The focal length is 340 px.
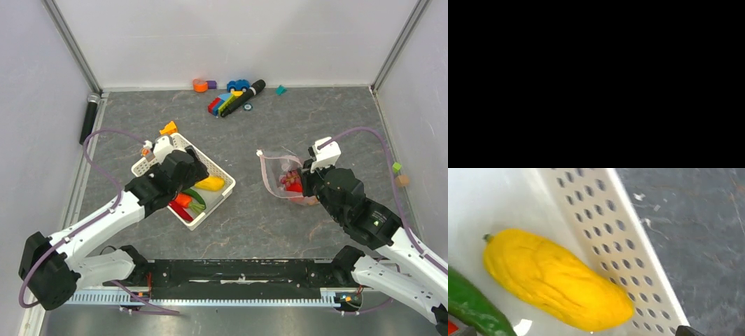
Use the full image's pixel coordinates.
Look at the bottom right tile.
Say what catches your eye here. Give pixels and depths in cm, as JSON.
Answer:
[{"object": "yellow mango", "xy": [556, 281], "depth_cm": 23.6}, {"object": "green chilli", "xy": [454, 296], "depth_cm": 21.9}, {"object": "white basket", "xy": [611, 238], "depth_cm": 25.1}]

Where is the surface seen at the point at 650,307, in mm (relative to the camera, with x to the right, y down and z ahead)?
(41, 43, 259)

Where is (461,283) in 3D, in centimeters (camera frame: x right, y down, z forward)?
(-9.1, 2.1, 22.4)

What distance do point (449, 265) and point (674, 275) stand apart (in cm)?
21.0

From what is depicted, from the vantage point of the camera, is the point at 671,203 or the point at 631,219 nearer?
the point at 631,219

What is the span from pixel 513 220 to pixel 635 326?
0.14 m

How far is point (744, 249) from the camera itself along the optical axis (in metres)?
0.39

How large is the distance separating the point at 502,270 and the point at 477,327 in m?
0.04

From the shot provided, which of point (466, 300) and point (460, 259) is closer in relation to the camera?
point (466, 300)

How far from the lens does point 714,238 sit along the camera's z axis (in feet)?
1.22

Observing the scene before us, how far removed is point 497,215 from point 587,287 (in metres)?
0.09

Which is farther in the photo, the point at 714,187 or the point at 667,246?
the point at 714,187

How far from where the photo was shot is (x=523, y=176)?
0.903ft

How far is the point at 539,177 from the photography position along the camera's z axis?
0.28m

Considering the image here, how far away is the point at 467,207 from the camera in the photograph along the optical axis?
10.00 inches

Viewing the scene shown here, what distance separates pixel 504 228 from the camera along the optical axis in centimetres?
26.5

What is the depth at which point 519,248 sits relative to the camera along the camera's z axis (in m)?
0.23

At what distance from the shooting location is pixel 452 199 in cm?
25.0
